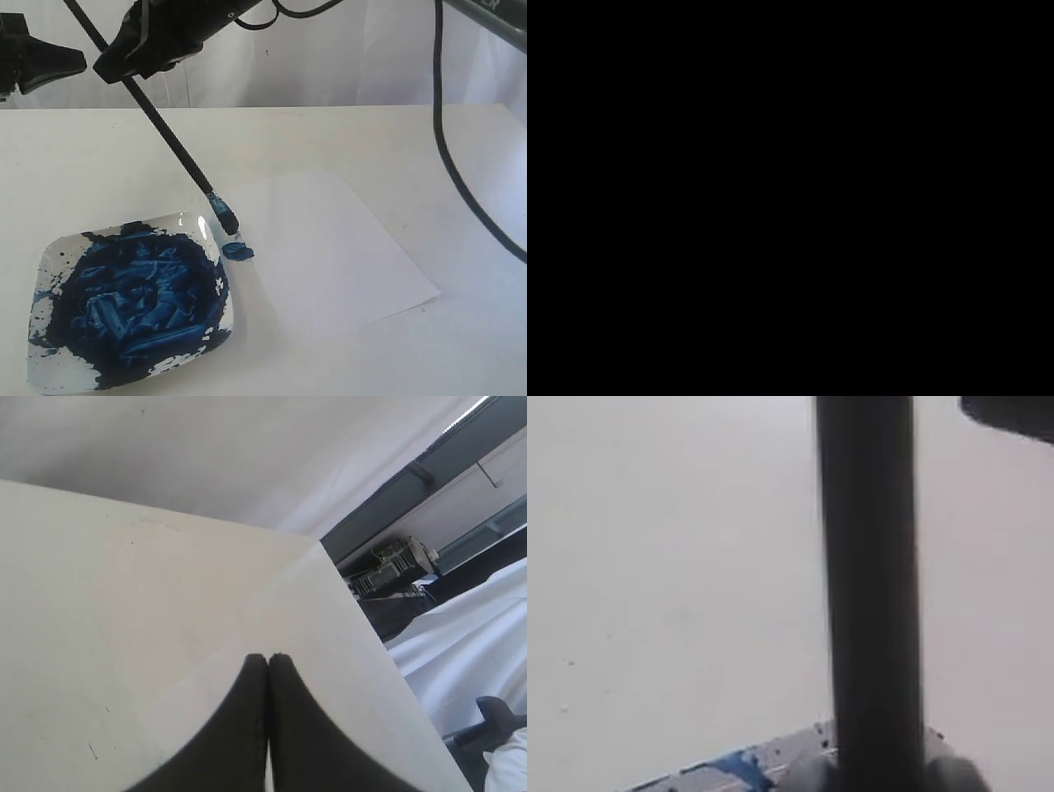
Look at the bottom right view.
Measured from the camera, the handle at pixel (869, 577) is 9.6 cm away.
Seen from the camera, the spot at (528, 664) lies at a depth of 50.4 cm.
When the spot at (898, 601) and the spot at (646, 790) are compared by distance to the camera, the closer is the spot at (898, 601).
The spot at (528, 664) and the handle at pixel (869, 577) are 43.2 cm apart.
